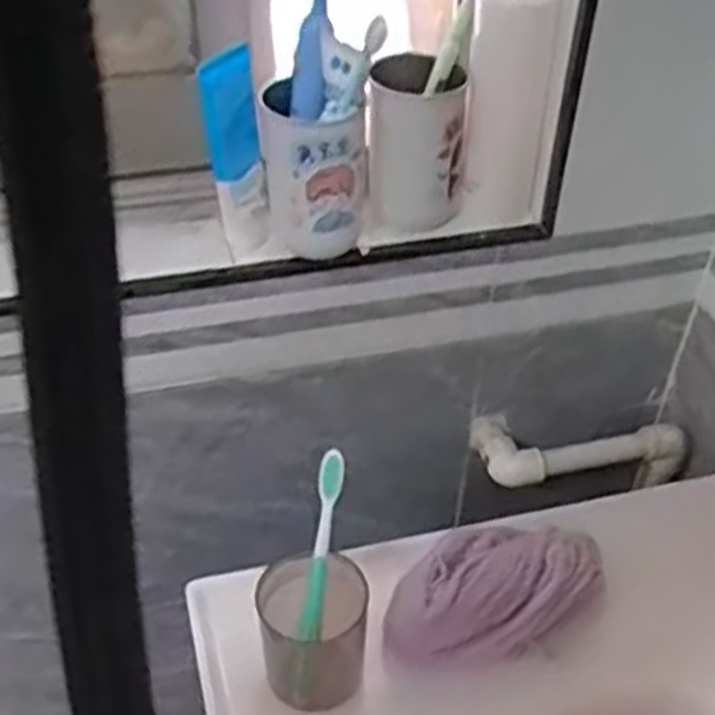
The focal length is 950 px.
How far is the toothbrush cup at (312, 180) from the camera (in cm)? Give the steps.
Edges: (289, 77), (301, 258)
Real size ≈ 14.7 cm
Size in the image = sqrt((301 - 289)^2 + (258 - 77)^2) = 181 px
Distance = focal length * real size / size in the image = 950 * 14.7 / 181 = 77.2 cm
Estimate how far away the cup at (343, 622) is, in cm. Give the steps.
Edges: (309, 554), (309, 711)
Real size ≈ 11.1 cm
Size in the image = 711 - 554 = 157 px
Distance = focal length * real size / size in the image = 950 * 11.1 / 157 = 67.2 cm
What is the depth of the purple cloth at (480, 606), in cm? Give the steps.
Edges: (390, 597), (604, 585)
Real size ≈ 16.0 cm
Size in the image = sqrt((604 - 390)^2 + (597 - 585)^2) = 214 px
Distance = focal length * real size / size in the image = 950 * 16.0 / 214 = 71.0 cm
